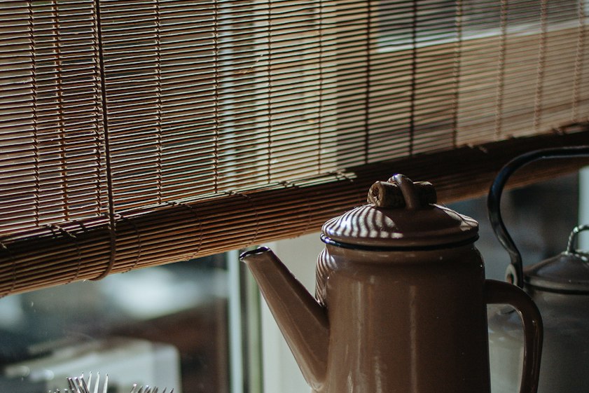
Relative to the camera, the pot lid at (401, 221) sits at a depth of 1.3 metres.
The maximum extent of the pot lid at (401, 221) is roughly 0.1 metres.
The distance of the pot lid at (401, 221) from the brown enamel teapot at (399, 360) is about 0.1 metres.
